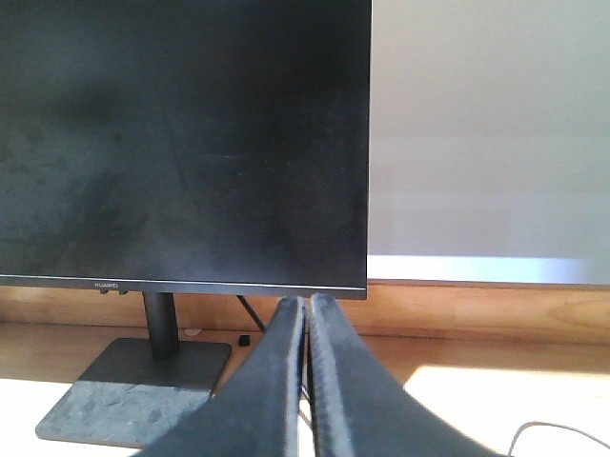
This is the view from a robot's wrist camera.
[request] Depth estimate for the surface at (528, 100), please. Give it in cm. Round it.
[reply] The camera is 93 cm from the surface at (528, 100).
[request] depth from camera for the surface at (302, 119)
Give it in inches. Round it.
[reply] 16 in.
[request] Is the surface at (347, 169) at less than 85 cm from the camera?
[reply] yes
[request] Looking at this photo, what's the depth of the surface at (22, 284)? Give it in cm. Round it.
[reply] 50 cm.
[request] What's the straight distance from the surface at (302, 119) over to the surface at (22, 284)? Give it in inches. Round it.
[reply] ~14 in
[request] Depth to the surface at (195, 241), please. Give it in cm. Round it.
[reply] I'd estimate 46 cm.
